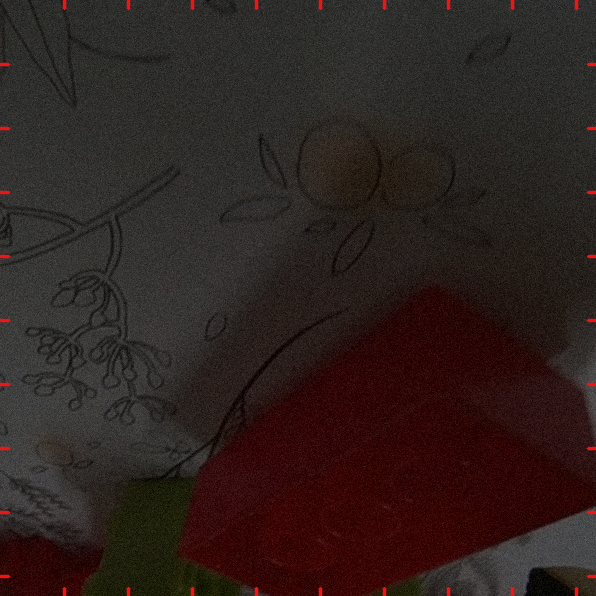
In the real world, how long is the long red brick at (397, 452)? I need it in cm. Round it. 7 centimeters
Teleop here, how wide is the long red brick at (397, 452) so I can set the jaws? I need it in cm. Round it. 4 centimeters
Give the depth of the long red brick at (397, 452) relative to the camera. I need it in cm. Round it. 9 centimeters
